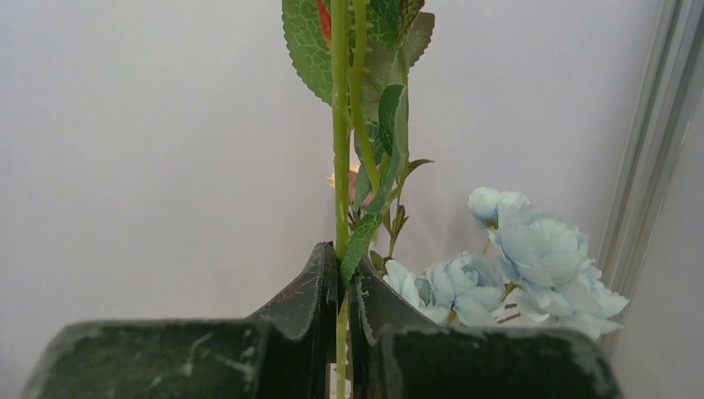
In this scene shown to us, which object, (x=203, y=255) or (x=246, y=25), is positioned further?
(x=203, y=255)

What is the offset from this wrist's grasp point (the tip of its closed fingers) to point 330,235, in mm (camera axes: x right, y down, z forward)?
(-24, 22, 307)

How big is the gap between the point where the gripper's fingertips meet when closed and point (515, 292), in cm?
15.7

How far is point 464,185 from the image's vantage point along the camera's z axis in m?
0.423

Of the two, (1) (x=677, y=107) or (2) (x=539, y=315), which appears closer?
(2) (x=539, y=315)

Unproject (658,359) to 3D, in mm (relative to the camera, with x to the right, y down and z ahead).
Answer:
(354, 182, 410)

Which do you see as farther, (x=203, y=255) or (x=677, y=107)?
(x=203, y=255)

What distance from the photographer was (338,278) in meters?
0.111

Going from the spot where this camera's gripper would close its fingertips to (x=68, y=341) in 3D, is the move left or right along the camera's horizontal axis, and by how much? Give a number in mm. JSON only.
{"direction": "left", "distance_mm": 22}

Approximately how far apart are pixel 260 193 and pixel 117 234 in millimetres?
201

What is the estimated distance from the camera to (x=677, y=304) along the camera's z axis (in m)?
0.375

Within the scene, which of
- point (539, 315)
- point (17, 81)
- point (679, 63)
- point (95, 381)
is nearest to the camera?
point (95, 381)

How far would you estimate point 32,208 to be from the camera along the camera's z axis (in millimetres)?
439

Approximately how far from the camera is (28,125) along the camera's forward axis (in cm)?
39.2

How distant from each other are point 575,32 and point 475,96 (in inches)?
4.33

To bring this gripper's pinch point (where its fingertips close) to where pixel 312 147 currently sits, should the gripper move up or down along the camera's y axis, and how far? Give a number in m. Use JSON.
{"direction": "up", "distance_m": 0.081}

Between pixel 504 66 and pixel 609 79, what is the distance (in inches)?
4.42

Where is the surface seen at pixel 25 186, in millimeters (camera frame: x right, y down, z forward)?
(-392, -18, 425)

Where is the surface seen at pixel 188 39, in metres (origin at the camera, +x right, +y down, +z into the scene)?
(-0.164, -0.162, 0.354)

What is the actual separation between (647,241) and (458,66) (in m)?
0.295

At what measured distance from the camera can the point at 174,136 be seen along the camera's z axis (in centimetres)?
39.7

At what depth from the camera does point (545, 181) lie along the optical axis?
419mm

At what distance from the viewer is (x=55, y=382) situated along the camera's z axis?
30 millimetres

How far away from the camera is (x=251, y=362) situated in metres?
0.032

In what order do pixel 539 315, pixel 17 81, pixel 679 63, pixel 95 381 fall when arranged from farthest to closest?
1. pixel 17 81
2. pixel 679 63
3. pixel 539 315
4. pixel 95 381

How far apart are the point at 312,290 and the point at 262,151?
334mm

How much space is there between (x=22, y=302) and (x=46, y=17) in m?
0.404
